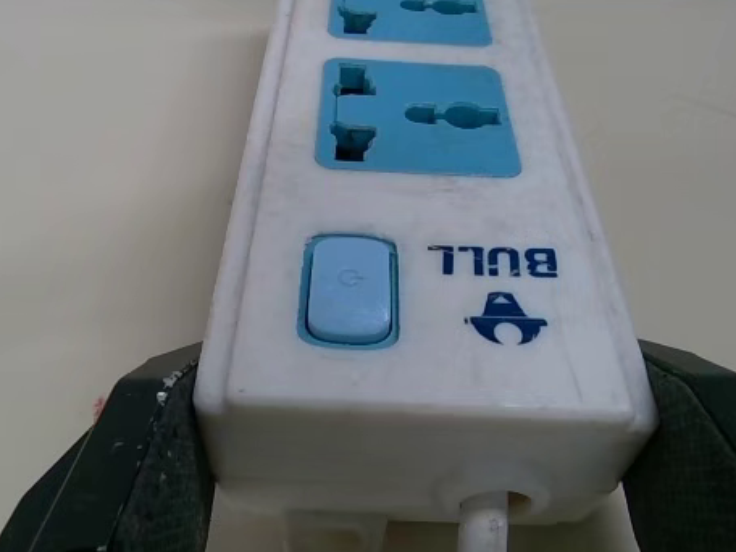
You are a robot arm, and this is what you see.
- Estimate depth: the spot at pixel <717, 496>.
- 66 millimeters
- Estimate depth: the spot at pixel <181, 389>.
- 77 millimeters
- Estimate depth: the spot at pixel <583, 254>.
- 92 millimeters
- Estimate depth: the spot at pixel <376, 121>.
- 112 millimeters
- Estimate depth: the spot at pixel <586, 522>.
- 96 millimeters
